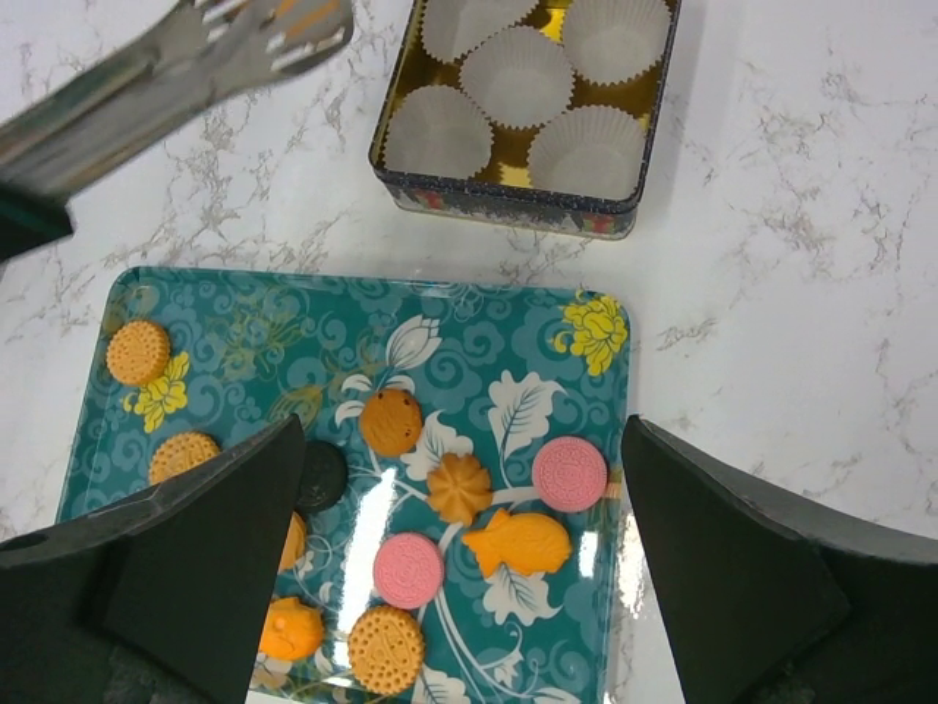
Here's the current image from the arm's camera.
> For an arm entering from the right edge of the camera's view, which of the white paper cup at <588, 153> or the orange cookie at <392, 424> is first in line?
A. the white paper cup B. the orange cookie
A. the white paper cup
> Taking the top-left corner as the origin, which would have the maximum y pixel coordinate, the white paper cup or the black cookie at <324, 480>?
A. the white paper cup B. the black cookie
B. the black cookie
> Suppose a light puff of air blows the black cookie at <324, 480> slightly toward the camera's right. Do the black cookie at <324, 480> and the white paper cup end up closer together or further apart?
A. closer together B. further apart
A. closer together
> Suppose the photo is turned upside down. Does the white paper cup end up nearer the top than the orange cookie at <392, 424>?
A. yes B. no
B. no
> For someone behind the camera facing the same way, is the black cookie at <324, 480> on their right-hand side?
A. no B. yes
A. no
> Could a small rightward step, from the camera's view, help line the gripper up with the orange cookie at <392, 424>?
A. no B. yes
A. no
